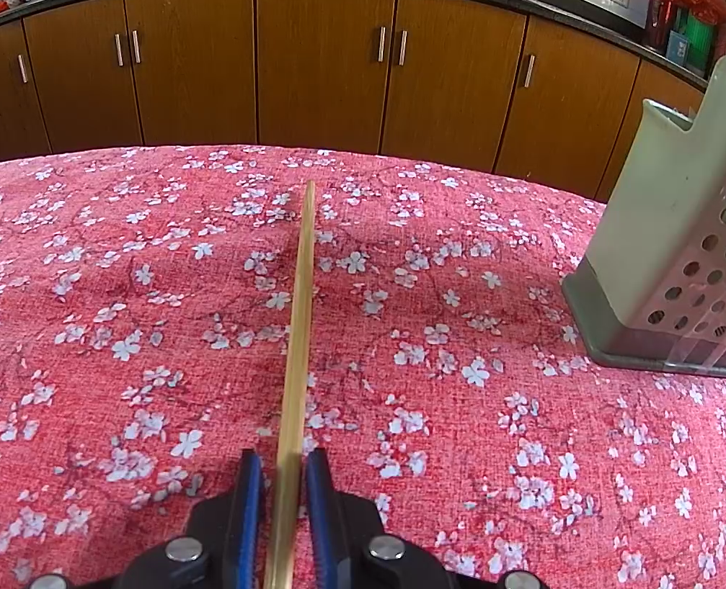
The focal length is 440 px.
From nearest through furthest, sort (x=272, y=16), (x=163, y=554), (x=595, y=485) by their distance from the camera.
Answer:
(x=163, y=554), (x=595, y=485), (x=272, y=16)

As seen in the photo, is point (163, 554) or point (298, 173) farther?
point (298, 173)

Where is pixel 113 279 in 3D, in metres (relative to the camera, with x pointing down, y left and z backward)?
(-0.009, 0.104, -0.166)

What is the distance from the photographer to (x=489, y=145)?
1324 mm

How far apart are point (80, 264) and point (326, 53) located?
1165 millimetres

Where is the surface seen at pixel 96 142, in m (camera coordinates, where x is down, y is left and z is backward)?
(-0.546, 0.854, -1.234)

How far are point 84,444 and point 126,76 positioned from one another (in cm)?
136.5

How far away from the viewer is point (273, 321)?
0.163m

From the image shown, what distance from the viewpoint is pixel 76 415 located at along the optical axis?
11.9cm

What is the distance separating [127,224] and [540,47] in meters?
1.313

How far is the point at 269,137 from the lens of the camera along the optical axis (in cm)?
129.5

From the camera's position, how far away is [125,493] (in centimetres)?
10.4

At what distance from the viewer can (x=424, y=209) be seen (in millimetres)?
237

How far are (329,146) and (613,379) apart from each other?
1275 mm

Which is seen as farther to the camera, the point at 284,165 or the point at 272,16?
the point at 272,16

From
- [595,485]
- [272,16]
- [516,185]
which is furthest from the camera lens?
[272,16]

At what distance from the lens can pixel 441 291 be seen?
19.0cm

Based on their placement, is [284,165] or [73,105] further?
[73,105]

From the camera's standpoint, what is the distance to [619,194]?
0.554ft

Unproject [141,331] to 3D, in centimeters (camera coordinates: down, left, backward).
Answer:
(1.2, 8.1, -14.9)

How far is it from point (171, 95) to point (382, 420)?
4.408ft

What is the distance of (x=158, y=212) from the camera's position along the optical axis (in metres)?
0.206
